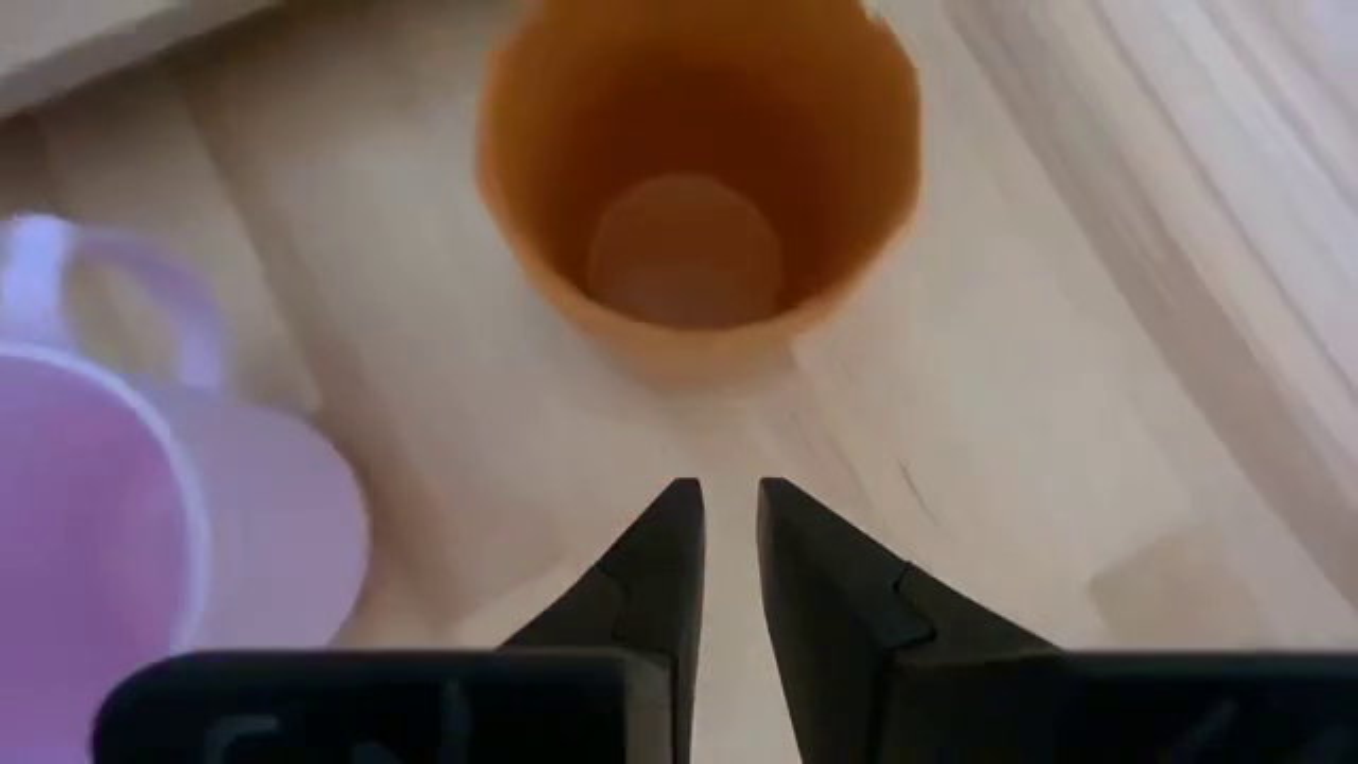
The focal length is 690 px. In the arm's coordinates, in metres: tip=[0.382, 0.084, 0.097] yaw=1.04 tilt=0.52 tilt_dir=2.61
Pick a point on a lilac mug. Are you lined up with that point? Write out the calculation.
Lilac mug: at (147, 510)
Going straight down, the gripper lands at: (705, 503)
Error right in the image ≈ -0.167 m
Error up in the image ≈ -0.003 m
Image right, in the arm's axes = (cos(yaw), sin(yaw)) = (cos(1.04), sin(1.04)) = (0.506, 0.862)
Image up, in the arm's axes = (-sin(yaw), cos(yaw)) = (-0.862, 0.506)
Move = error right * image right + error up * image up = -0.167 * (0.506, 0.862) + (-0.003) * (-0.862, 0.506) = (-0.082, -0.145) m
New position = tip + move = (0.382, 0.084) + (-0.082, -0.145) = (0.300, -0.061) m
Distance to move = sqrt((-0.082)^2 + (-0.145)^2) = 0.167 m
Lined up (within 0.02 m)? 0.167 >= 0.02, so no
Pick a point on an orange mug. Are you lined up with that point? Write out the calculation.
Orange mug: at (701, 181)
Going straight down, the gripper lands at: (705, 503)
Error right in the image ≈ -0.002 m
Error up in the image ≈ 0.106 m
Image right, in the arm's axes = (cos(yaw), sin(yaw)) = (cos(1.04), sin(1.04)) = (0.506, 0.862)
Image up, in the arm's axes = (-sin(yaw), cos(yaw)) = (-0.862, 0.506)
Move = error right * image right + error up * image up = -0.002 * (0.506, 0.862) + 0.106 * (-0.862, 0.506) = (-0.092, 0.052) m
New position = tip + move = (0.382, 0.084) + (-0.092, 0.052) = (0.290, 0.136) m
Distance to move = sqrt((-0.092)^2 + 0.052^2) = 0.106 m
Lined up (within 0.02 m)? 0.106 >= 0.02, so no
